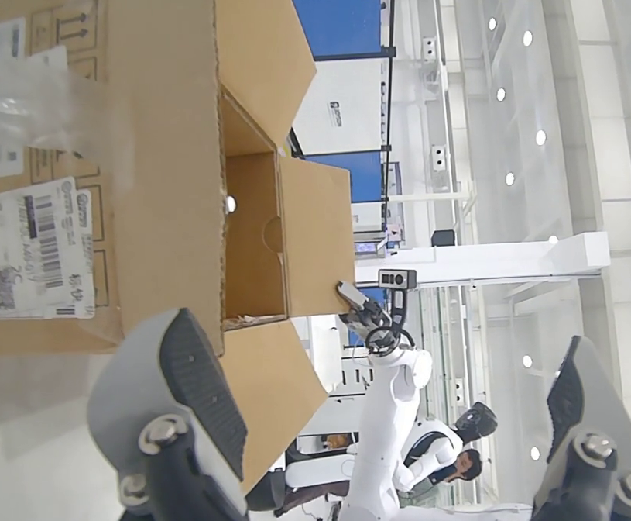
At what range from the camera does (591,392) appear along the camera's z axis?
0.257 feet

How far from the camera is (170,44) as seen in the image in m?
0.23

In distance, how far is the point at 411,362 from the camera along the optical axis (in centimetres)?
64.3

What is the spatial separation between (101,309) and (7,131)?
12.6cm

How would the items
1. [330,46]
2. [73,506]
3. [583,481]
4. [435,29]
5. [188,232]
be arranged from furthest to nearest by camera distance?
[435,29]
[330,46]
[73,506]
[188,232]
[583,481]

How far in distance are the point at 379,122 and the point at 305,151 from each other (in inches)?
36.51

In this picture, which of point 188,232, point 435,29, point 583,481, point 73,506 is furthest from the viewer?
point 435,29

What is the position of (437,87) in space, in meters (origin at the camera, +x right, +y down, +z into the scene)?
(2.083, -2.974, 6.545)

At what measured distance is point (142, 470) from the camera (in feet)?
0.26

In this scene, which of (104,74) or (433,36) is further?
(433,36)

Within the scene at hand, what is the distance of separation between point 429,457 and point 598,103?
5235mm

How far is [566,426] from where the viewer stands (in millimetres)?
80

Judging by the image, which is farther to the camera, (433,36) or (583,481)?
(433,36)

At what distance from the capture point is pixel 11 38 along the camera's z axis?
0.896 feet

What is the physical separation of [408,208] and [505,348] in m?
3.03

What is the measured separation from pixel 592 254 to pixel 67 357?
5576 mm

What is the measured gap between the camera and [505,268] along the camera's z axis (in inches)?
207.09

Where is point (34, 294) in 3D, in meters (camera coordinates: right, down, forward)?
(-0.174, 0.022, 0.256)

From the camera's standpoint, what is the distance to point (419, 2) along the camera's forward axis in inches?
255.31

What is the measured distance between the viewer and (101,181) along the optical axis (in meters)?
0.25

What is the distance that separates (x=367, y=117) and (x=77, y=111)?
12.197ft

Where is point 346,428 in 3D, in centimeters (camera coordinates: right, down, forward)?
(27.1, 155.9, 328.7)

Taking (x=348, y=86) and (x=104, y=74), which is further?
(x=348, y=86)
